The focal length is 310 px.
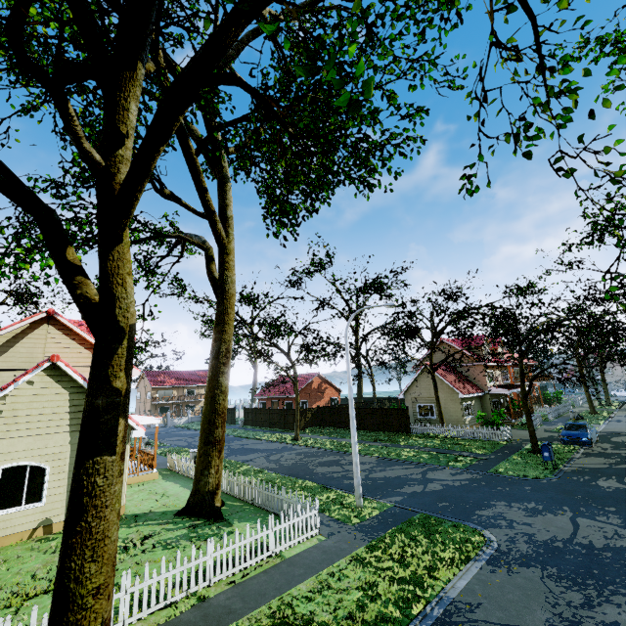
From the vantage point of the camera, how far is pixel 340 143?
336 inches

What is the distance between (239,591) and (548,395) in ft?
164

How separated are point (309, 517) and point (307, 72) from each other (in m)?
12.1

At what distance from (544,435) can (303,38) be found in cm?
3182

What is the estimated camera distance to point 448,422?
30.6 meters

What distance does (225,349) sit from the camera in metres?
14.2

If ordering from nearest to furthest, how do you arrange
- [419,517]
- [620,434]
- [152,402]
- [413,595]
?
1. [413,595]
2. [419,517]
3. [620,434]
4. [152,402]

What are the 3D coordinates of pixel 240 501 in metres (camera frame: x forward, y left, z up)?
(14.45, 3.36, -8.69)

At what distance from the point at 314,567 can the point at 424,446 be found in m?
17.6

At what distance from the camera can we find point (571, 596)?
7.32 m

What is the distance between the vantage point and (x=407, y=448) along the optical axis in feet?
78.1

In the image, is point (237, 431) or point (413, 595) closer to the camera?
point (413, 595)

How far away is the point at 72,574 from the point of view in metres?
4.30

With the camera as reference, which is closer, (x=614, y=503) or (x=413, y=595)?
(x=413, y=595)

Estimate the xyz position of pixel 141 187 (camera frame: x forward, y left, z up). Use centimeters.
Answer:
(550, 301, 221)

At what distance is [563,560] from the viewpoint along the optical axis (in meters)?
8.70

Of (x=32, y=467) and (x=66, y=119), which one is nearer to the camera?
(x=66, y=119)

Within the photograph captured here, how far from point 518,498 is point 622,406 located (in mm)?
47567

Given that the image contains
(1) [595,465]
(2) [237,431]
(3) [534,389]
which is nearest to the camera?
(1) [595,465]

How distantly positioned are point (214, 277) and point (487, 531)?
1493cm

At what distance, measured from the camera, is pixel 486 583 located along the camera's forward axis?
7945 mm

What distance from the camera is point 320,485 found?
16297 millimetres

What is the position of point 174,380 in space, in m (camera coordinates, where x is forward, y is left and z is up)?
(63.41, 28.04, -13.77)
